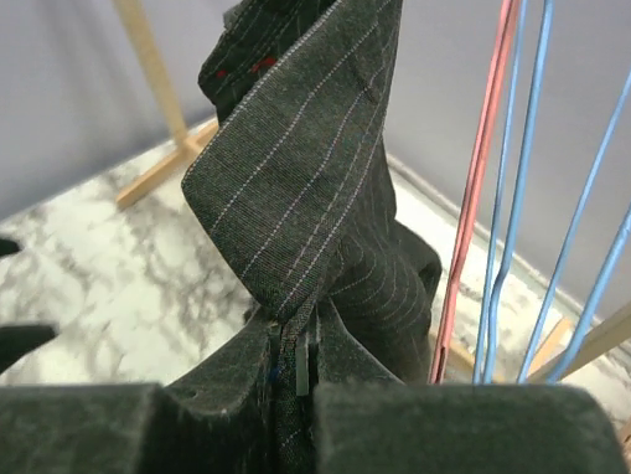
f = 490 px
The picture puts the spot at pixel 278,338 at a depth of 0.10 m.
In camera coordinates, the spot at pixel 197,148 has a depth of 0.79 m.
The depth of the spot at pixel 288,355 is 0.10 m.
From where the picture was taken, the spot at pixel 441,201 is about 0.81 m away.
